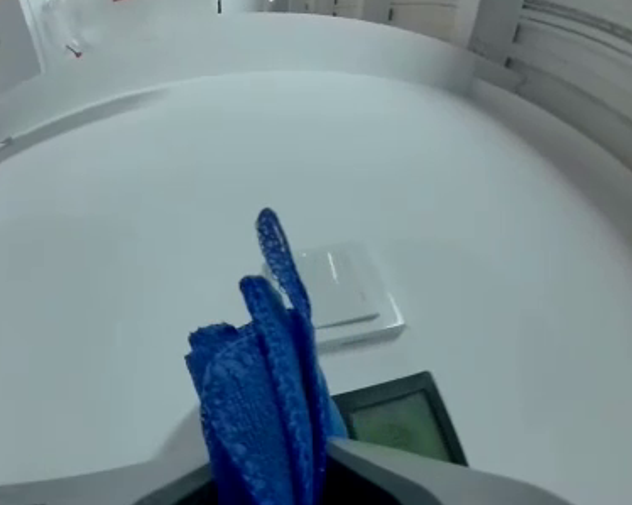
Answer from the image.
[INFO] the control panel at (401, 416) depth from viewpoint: 11.5 cm
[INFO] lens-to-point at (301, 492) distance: 5.4 cm
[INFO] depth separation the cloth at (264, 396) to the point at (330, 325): 9.1 cm
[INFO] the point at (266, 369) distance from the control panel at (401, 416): 8.9 cm
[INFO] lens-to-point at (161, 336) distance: 14.7 cm
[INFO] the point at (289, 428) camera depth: 6.4 cm
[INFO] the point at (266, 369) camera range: 7.5 cm
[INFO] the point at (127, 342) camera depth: 14.1 cm
